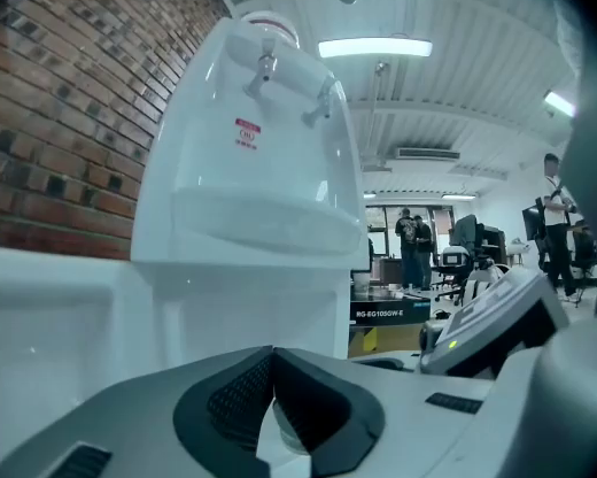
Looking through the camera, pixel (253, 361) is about 7.5 cm away.
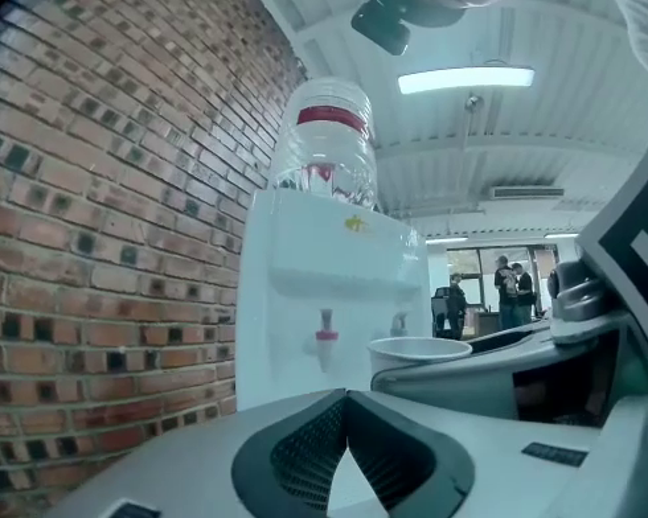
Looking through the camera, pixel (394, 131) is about 223.2 cm away.
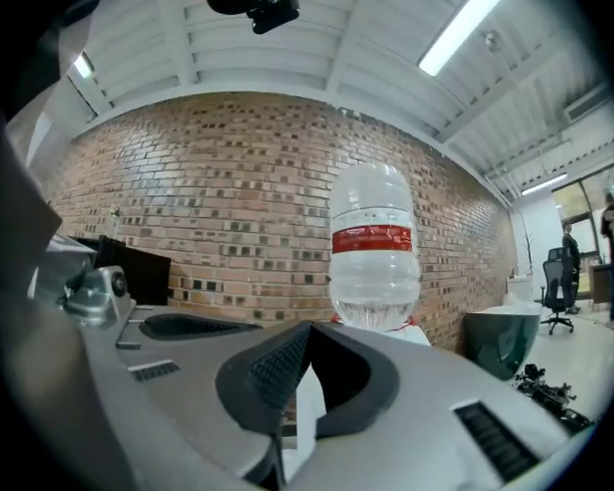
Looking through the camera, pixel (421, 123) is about 135.6 cm away.
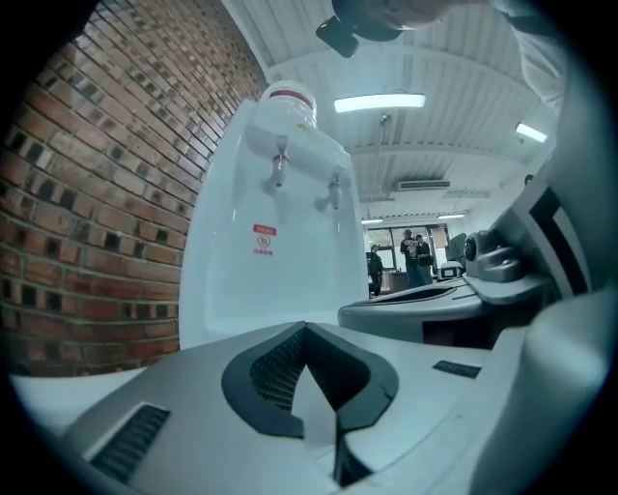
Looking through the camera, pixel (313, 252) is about 24.6 cm away.
